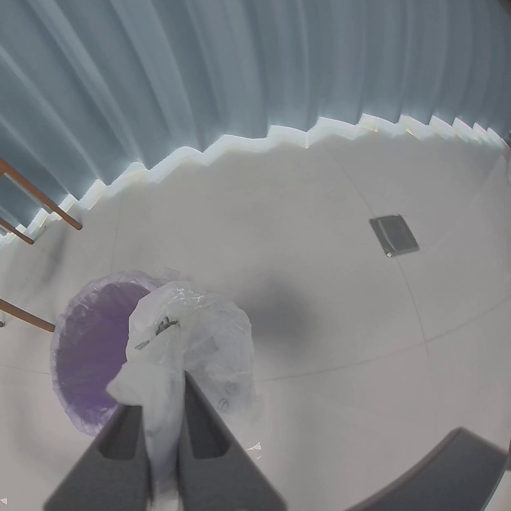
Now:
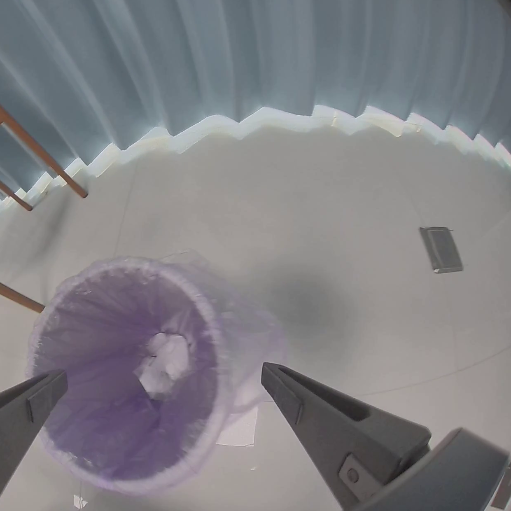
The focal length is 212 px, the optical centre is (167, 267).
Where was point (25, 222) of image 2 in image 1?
[28, 255]
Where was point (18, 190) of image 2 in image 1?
[18, 226]
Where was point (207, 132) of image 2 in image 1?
[179, 162]
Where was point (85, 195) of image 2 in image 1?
[79, 227]
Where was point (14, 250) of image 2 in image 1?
[20, 281]
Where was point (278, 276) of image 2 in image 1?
[242, 278]
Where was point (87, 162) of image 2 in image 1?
[78, 197]
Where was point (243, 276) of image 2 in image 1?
[213, 282]
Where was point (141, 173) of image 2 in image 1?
[126, 205]
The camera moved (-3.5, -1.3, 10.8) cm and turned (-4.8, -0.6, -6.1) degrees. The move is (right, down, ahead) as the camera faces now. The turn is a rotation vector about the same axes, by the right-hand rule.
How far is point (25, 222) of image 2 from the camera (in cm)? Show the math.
Same point in image 1: (28, 255)
Lens distortion: too large to triangulate
Depth by eye ≈ 81.0 cm
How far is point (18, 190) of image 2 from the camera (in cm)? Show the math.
Same point in image 1: (18, 226)
Lens distortion: too large to triangulate
Depth by eye ≈ 86.5 cm
